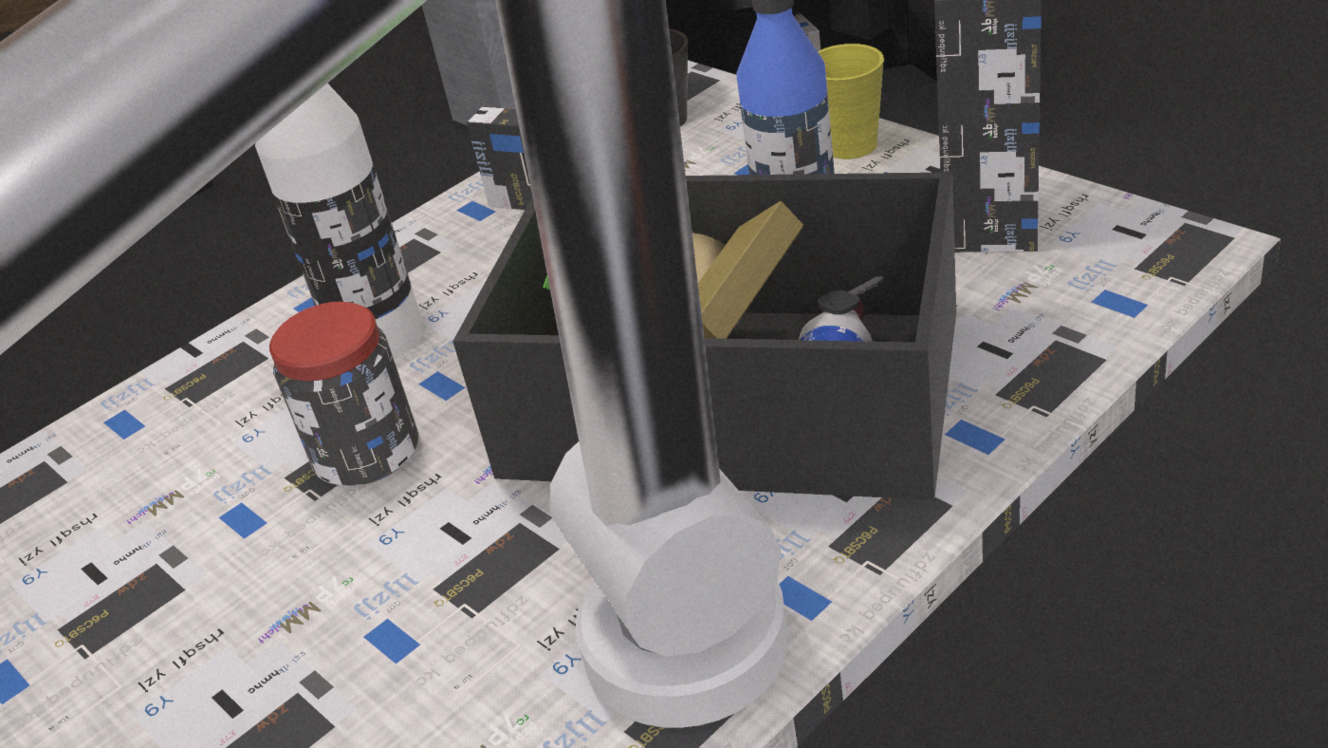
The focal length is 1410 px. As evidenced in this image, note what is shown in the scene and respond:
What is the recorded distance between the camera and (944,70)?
39.64 inches

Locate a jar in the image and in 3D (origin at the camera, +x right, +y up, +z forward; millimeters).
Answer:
(343, 393), at (-213, -13, 934)

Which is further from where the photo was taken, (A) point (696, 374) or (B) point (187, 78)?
(A) point (696, 374)

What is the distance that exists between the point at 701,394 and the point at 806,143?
42.8 centimetres

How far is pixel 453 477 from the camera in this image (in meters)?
0.98

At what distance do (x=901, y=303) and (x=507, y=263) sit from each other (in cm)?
29.3

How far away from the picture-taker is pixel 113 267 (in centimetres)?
267.7

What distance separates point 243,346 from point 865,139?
55.6 cm

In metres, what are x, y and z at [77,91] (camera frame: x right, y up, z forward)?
(-0.171, 0.082, 0.411)

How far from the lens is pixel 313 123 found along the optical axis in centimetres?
98.5

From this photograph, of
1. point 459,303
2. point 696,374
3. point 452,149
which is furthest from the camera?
point 452,149

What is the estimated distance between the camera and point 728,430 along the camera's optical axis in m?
0.89

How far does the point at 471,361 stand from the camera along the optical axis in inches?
35.71

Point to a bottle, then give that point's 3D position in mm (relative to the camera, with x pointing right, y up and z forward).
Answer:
(340, 215), at (-235, 115, 1021)

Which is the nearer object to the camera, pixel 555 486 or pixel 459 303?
pixel 555 486

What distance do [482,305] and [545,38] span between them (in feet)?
1.25

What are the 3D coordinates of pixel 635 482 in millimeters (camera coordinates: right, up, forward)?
(-14, -54, 702)

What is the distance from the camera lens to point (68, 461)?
1062mm

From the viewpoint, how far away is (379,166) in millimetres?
2834
